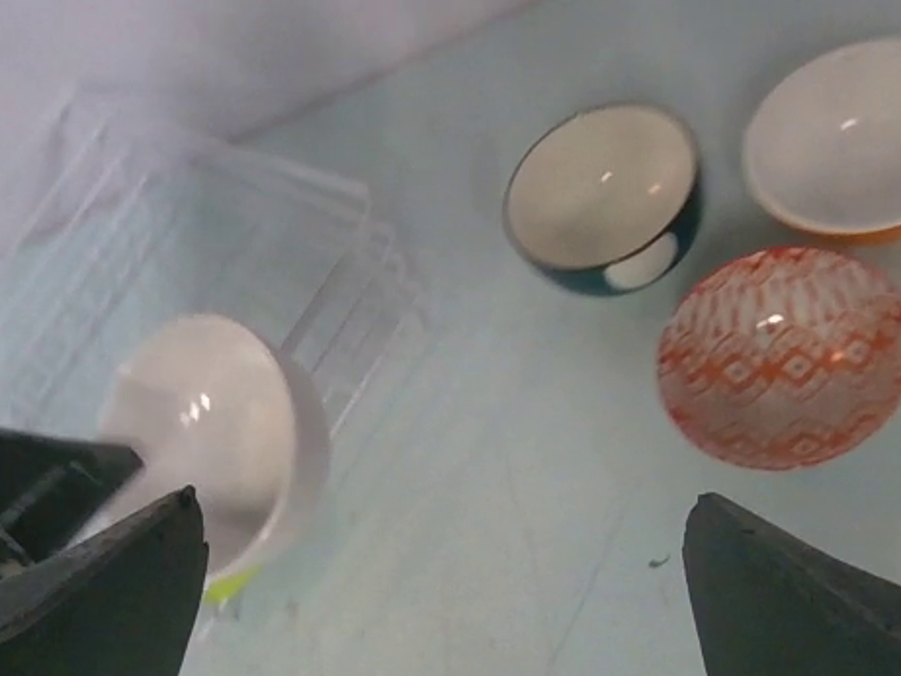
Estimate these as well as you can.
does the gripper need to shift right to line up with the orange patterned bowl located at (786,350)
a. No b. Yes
b. Yes
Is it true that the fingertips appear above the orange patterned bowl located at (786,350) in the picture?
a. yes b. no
b. no
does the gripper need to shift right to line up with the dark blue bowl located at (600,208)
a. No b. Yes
b. Yes
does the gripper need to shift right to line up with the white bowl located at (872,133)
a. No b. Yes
b. Yes
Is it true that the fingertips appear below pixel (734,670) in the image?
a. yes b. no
b. no
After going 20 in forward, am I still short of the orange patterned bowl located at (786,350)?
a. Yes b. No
b. No
